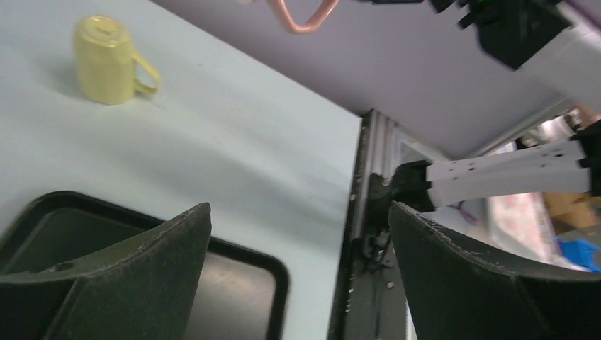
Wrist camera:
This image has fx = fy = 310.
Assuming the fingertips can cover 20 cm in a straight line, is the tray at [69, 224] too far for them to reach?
Yes.

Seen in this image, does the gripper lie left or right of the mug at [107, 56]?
right

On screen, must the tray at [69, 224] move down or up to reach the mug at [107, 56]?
up

